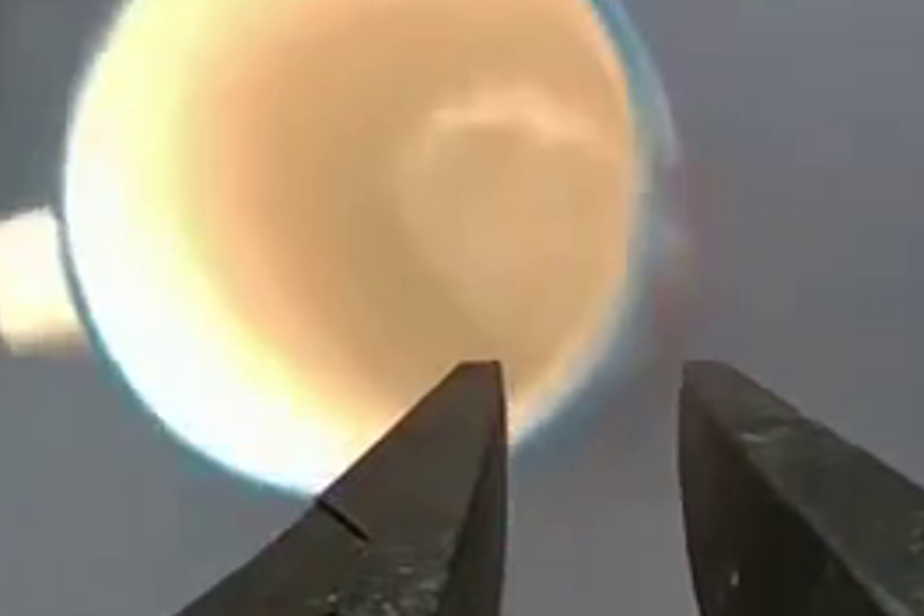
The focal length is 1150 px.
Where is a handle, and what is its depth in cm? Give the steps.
Position in the image: (19, 239)
Endpoints: (11, 215), (41, 348)
Span in the image = sqrt((41 - 11)^2 + (348 - 215)^2) = 136 px
Physical span: about 3.1 cm
Depth = focal length * physical span / span in the image = 1150 * 3.1 / 136 = 26.2 cm
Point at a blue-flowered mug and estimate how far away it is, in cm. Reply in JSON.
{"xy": [362, 211], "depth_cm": 17.5}
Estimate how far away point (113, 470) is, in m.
0.250
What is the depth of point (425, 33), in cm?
16.3
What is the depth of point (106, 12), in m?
0.258
